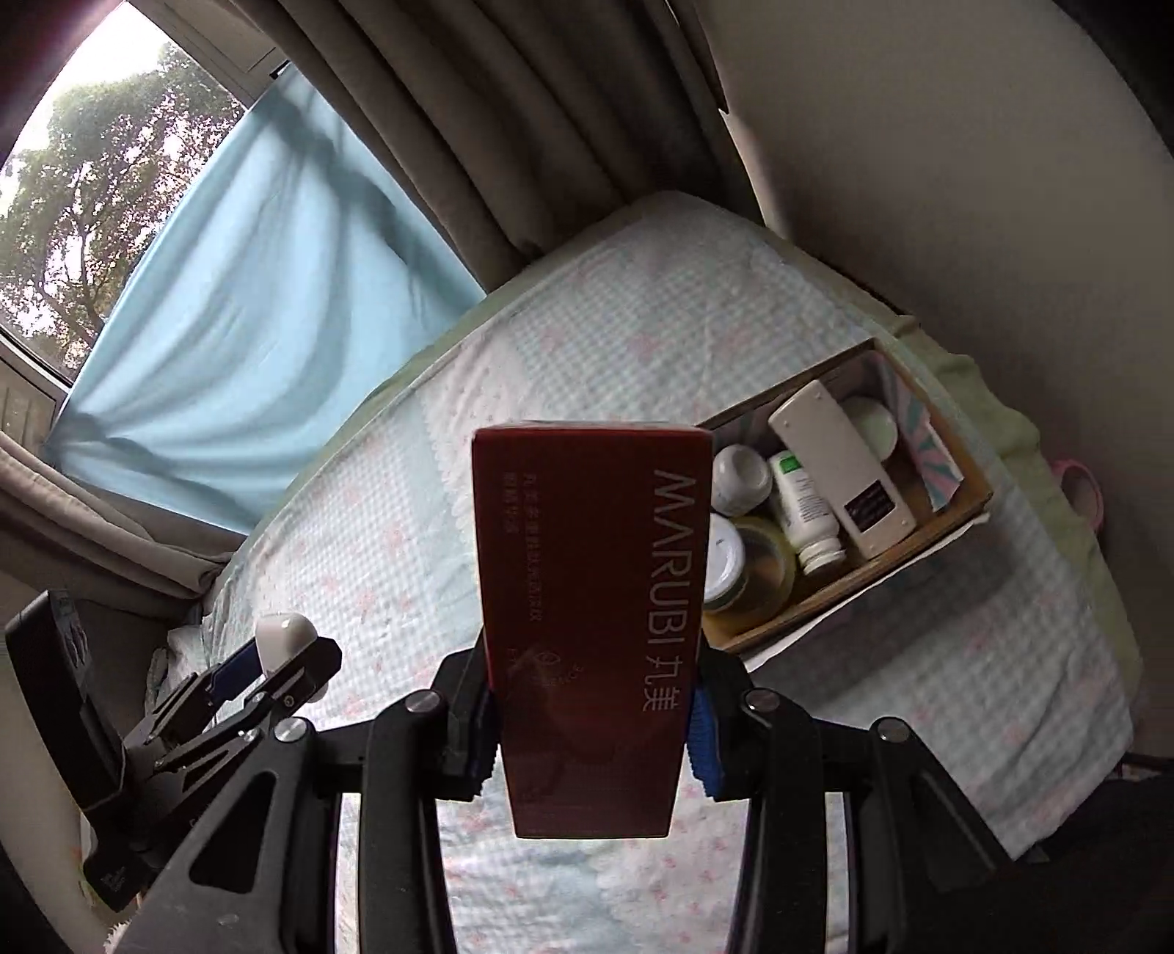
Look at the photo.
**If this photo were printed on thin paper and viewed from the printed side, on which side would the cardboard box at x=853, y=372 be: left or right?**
right

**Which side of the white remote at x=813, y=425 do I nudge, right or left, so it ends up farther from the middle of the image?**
left

